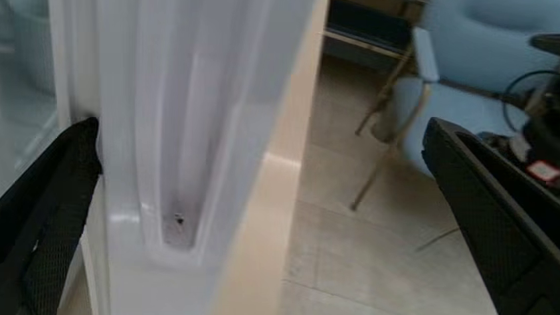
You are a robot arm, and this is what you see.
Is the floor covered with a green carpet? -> No, the floor is made of beige tiles.
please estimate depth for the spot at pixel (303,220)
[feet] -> Roughly 5.1 ft from the viewpoint.
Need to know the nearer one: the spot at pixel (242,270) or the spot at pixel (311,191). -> Going with the spot at pixel (242,270).
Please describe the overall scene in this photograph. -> A glossy white plastic object with a recessed vertical channel fills much of the left side, close to the camera, with dark gripper fingers at both edges of the view. Beyond it, a light blue padded chair with metal legs stands on a beige tiled floor. A dark cable and other items rest on or near the chair at the right.
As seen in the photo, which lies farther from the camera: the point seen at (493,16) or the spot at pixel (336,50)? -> The spot at pixel (336,50) sits farther back.
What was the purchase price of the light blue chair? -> The photo cannot show its price.
